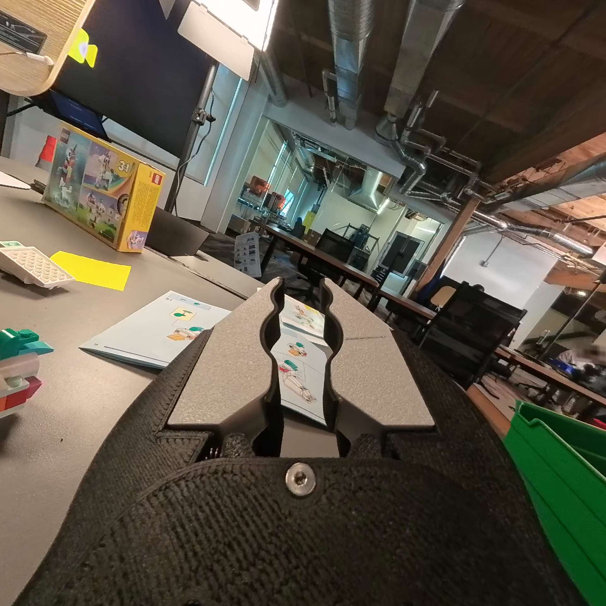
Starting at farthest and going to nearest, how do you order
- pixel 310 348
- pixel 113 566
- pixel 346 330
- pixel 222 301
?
pixel 222 301 → pixel 310 348 → pixel 346 330 → pixel 113 566

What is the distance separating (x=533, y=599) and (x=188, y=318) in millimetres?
323

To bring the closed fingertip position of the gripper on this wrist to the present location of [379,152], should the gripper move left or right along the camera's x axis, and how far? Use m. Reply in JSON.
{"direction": "right", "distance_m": 1.378}

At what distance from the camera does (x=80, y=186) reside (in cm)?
41.2

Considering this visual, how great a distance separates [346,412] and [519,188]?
5403 mm

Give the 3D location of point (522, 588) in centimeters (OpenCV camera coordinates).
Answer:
(3.3, 4.3, 3.8)

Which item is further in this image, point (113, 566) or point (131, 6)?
point (131, 6)

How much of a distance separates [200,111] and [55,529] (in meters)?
0.846

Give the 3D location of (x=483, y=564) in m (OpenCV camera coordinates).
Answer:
(0.028, 0.041, 0.040)

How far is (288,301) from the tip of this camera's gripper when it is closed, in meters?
0.409

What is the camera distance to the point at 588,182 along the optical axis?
2713 mm

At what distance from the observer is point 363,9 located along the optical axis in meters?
2.250

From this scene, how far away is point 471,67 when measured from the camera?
305.6cm

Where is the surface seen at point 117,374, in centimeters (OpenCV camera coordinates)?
(-14.1, 5.5, 19.3)

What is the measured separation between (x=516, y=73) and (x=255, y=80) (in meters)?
3.982

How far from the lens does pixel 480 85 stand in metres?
3.196

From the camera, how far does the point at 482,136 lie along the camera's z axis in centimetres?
385.9

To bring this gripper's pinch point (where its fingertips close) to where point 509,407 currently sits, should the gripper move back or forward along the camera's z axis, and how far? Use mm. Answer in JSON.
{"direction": "forward", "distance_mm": 370}

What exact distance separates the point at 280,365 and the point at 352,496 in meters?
0.244

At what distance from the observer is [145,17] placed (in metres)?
1.423

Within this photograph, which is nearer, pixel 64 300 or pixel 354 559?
pixel 354 559

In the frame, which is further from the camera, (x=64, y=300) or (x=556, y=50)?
(x=556, y=50)

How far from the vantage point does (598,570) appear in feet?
0.520

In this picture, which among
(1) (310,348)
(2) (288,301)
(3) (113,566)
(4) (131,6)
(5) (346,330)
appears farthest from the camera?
(4) (131,6)

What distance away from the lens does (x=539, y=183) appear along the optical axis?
349.3 cm

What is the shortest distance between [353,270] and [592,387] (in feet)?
8.164

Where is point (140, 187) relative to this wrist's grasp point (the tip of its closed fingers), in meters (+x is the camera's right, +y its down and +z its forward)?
(-0.248, -0.162, 0.235)
